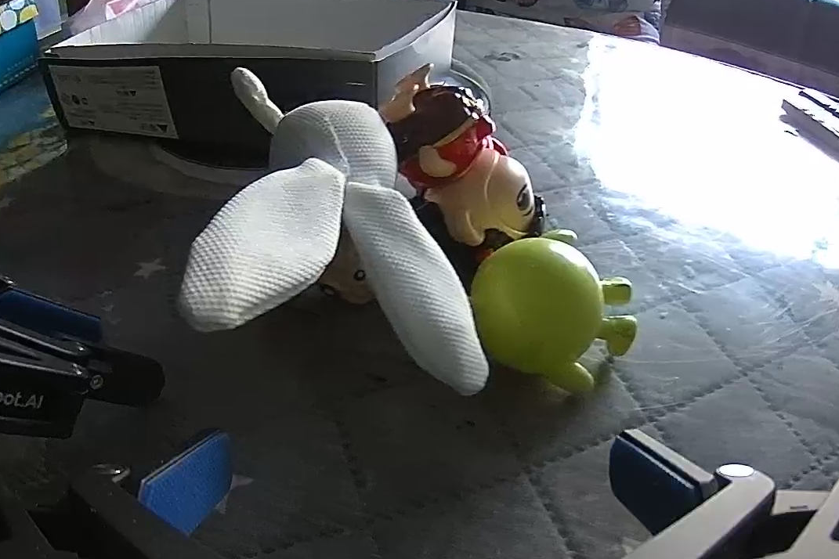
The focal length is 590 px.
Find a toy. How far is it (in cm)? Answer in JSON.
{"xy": [540, 300], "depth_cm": 18.4}
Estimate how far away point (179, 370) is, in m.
0.199
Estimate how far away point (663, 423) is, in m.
0.186
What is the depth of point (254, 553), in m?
0.147
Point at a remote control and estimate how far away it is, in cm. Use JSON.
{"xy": [827, 131], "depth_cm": 40.9}
